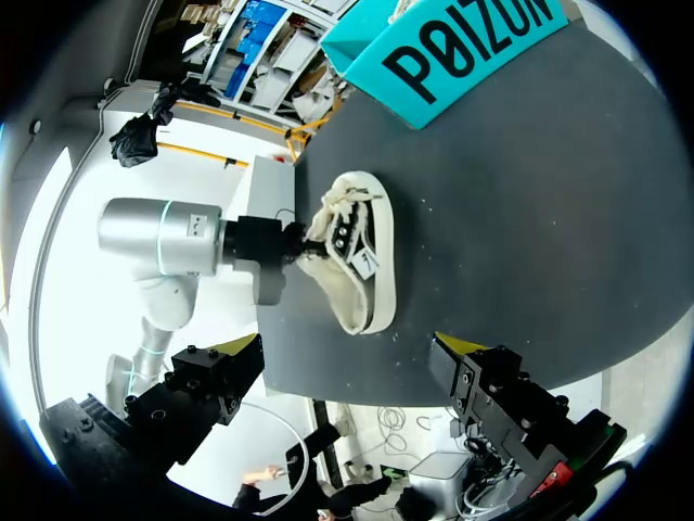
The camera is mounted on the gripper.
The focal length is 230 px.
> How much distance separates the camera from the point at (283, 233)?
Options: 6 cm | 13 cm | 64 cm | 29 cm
29 cm
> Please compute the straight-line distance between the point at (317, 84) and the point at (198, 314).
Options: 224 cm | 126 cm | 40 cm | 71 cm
224 cm
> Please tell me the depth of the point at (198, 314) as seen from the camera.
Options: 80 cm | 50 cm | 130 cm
130 cm
